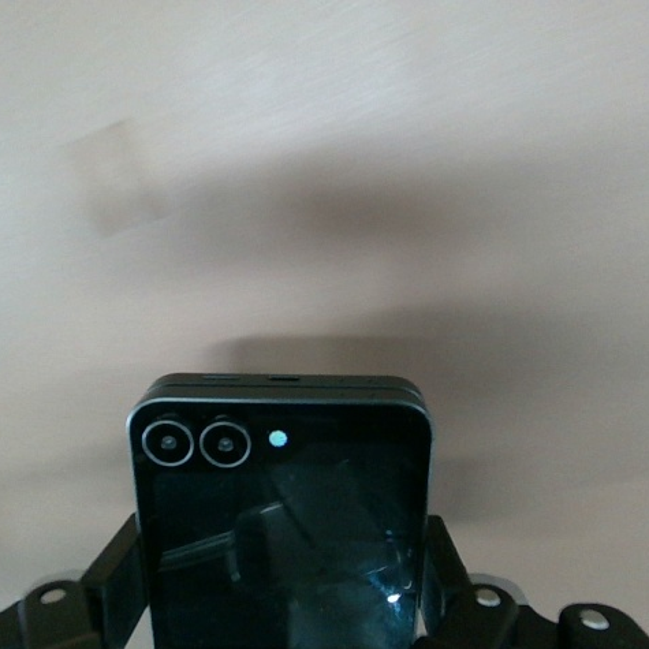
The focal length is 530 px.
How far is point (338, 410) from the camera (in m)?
0.122
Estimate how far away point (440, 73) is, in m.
0.143
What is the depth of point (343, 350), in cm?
17.3
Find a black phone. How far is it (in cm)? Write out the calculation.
Pixel: (280, 484)
Endpoints: (138, 515), (425, 515)
Span in pixels = 425 - 138 = 287 px
Physical span ≈ 7.1 cm
Distance from the camera = focal length * physical span / span in pixels = 530 * 7.1 / 287 = 13.1 cm
